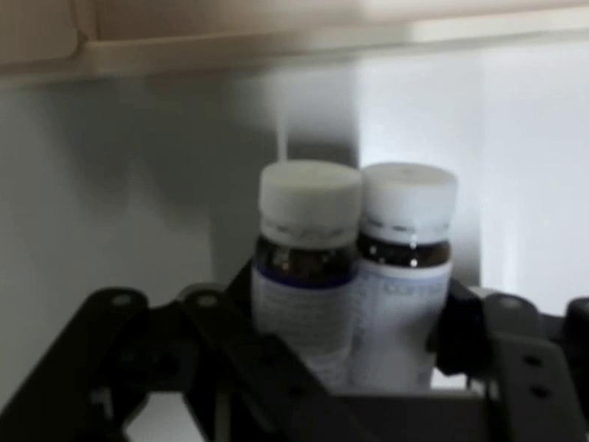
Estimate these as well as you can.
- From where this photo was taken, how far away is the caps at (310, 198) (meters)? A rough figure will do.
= 0.12
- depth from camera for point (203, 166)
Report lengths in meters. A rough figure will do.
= 0.16
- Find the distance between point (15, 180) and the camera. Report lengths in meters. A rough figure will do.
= 0.15
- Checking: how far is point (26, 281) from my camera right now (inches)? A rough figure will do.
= 6
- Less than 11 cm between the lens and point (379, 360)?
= no
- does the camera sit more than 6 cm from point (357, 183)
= yes
